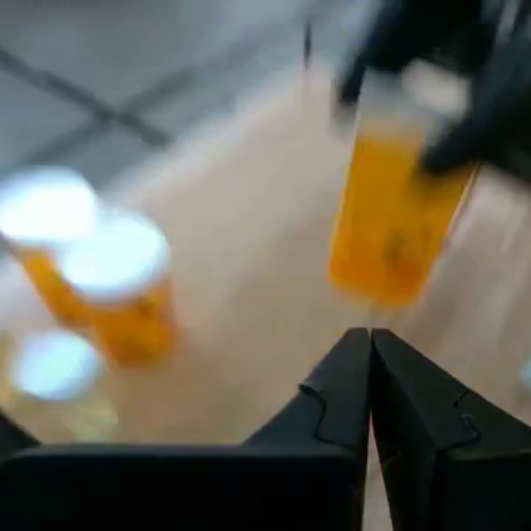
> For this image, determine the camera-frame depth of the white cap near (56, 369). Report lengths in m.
approx. 0.173 m
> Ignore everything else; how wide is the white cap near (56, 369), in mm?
approx. 31 mm
